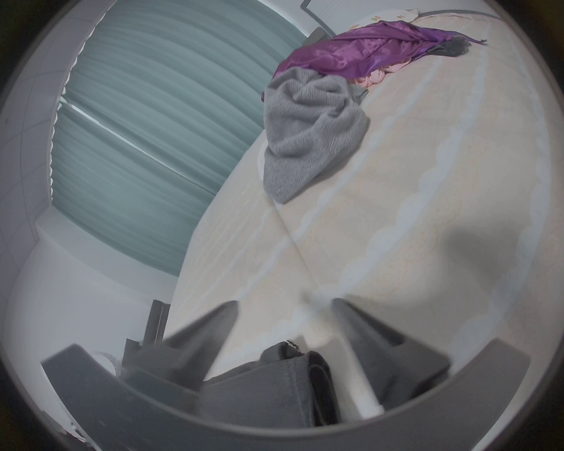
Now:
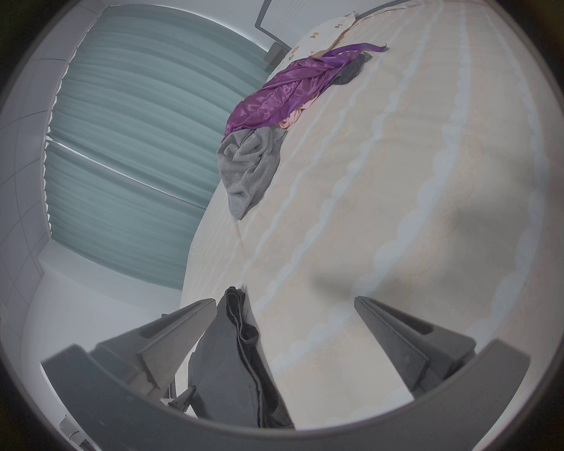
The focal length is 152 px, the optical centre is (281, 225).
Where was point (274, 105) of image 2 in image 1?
[353, 56]
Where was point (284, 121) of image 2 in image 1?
[361, 80]
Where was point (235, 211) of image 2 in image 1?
[279, 187]
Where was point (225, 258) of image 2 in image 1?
[249, 262]
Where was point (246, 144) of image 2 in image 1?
[319, 82]
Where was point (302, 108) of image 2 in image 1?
[387, 71]
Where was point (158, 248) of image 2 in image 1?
[159, 230]
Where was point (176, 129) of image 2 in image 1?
[197, 102]
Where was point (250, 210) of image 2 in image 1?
[313, 187]
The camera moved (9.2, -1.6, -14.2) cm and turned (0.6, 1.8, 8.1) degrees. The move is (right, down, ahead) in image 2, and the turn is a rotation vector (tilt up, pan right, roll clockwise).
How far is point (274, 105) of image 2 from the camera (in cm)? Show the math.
Match in image 1: (353, 56)
Lens distortion: too large to triangulate
Estimated depth ≈ 30.6 cm
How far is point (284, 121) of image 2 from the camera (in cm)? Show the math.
Match in image 1: (361, 80)
Lens distortion: too large to triangulate
Estimated depth ≈ 33.8 cm
